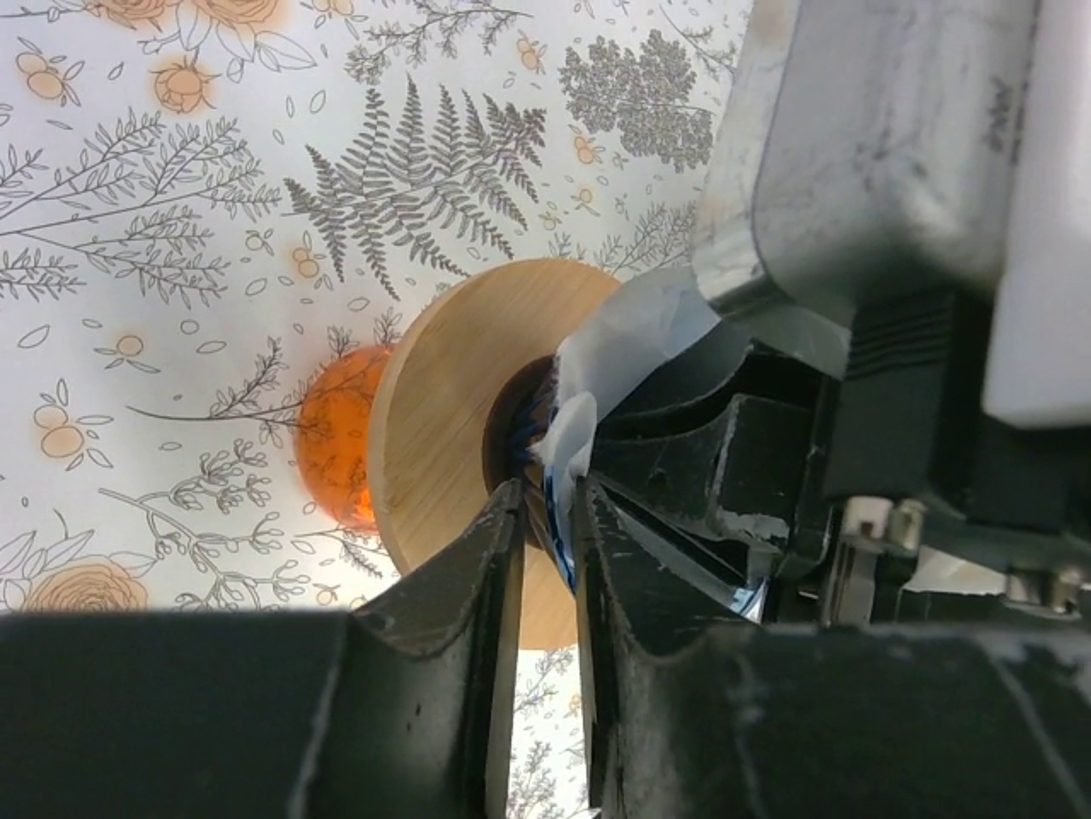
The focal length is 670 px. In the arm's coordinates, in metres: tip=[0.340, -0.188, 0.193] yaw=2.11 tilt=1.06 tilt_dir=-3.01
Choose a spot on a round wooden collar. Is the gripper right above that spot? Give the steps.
Round wooden collar: pixel (508, 316)
Going straight down, the gripper lands at: (546, 499)
Offset right in the image ≈ 0.015 m, after correcting for the viewing angle (in raw pixels, the point is left of the landing spot)
Offset up in the image ≈ 0.050 m
Image right, in the arm's axes = (cos(yaw), sin(yaw)) = (cos(2.11), sin(2.11)) = (-0.513, 0.858)
Image up, in the arm's axes = (-sin(yaw), cos(yaw)) = (-0.858, -0.513)
Move = offset right × image right + offset up × image up = 0.015 × (-0.513, 0.858) + 0.050 × (-0.858, -0.513) = (-0.051, -0.013) m
Target = tip + move = (0.340, -0.188) + (-0.051, -0.013) = (0.289, -0.201) m
Distance to move = √((-0.051)² + (-0.013)²) = 0.053 m
Lined up (within 0.02 m)? 0.053 ≥ 0.02, so no
